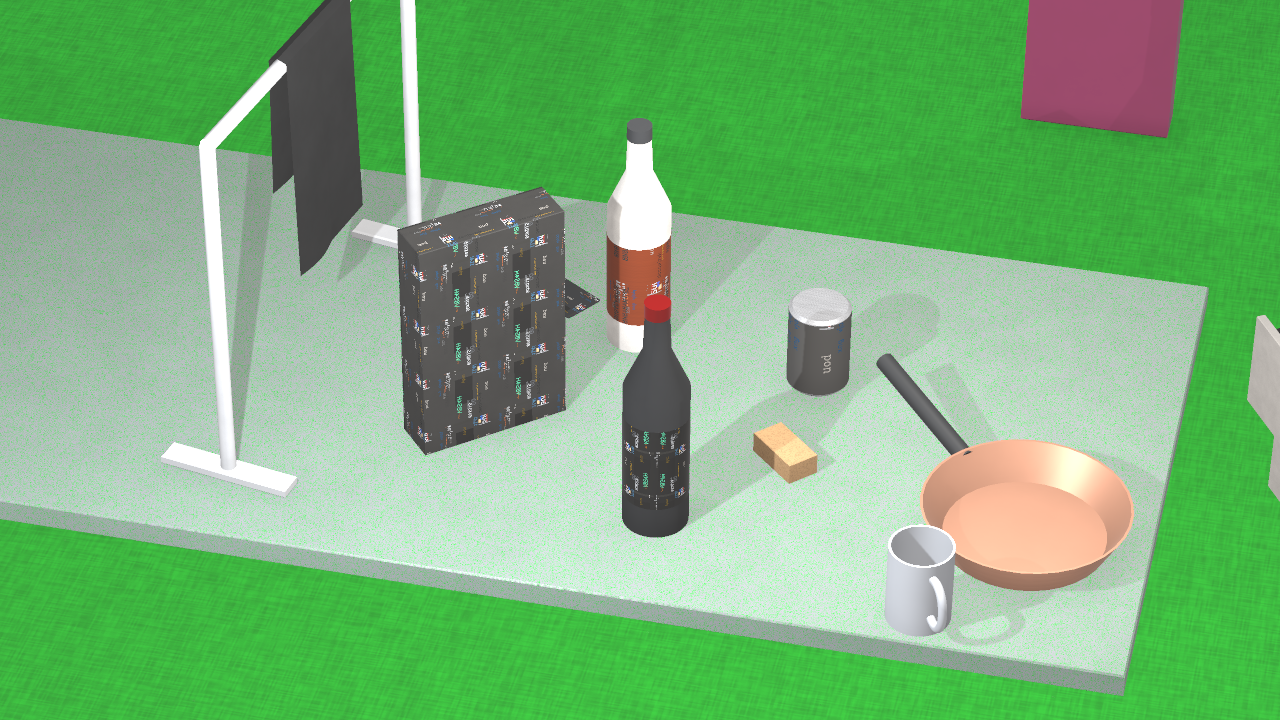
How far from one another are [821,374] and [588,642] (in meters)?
1.06

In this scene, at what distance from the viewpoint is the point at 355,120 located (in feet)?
15.98

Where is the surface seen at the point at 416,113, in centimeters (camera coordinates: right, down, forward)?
(-26.9, -29.7, 505.3)

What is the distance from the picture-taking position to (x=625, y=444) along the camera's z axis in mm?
4678

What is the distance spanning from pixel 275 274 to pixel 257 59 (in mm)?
1978

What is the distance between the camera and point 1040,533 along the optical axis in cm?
473.5

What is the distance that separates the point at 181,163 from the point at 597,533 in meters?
0.91

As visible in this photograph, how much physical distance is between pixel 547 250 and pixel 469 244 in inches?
4.18

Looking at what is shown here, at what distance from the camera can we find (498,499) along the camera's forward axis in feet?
15.70

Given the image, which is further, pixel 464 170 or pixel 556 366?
pixel 464 170

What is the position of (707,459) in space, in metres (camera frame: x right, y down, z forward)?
(0.078, 0.115, 4.845)

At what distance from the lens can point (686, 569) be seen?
4.69 m

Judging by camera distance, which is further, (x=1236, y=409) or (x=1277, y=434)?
(x=1236, y=409)

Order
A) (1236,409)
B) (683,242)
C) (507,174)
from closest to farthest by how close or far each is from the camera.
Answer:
1. (683,242)
2. (1236,409)
3. (507,174)

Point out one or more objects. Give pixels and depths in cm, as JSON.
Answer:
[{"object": "box", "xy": [482, 319], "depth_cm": 477.4}]

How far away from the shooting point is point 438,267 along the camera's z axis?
4.70 meters

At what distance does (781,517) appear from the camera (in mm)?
4761

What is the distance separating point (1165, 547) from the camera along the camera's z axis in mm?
6044
